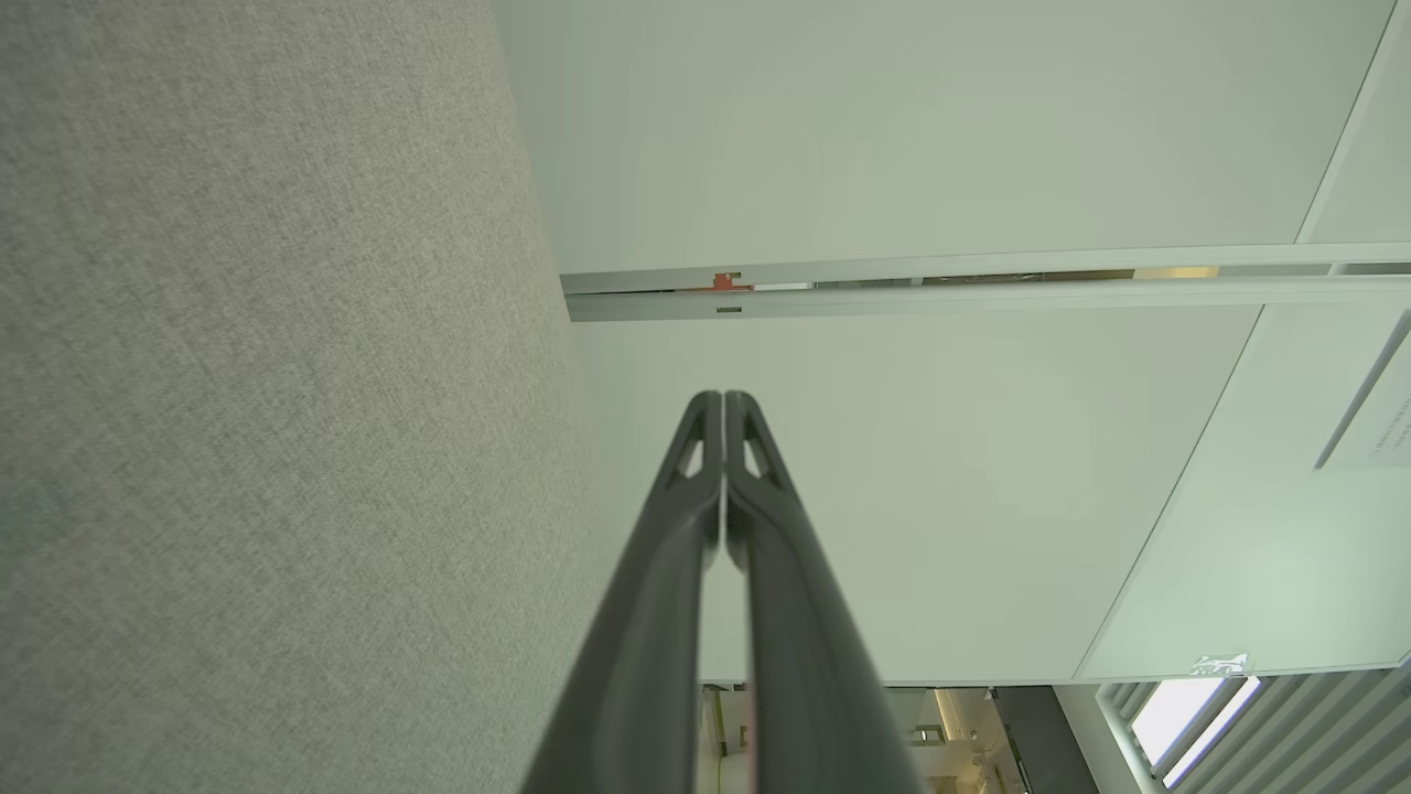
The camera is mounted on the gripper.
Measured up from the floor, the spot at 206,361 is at 0 millimetres.
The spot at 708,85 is 85 millimetres above the floor.
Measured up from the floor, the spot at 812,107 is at 203 millimetres.
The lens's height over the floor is 152 millimetres.
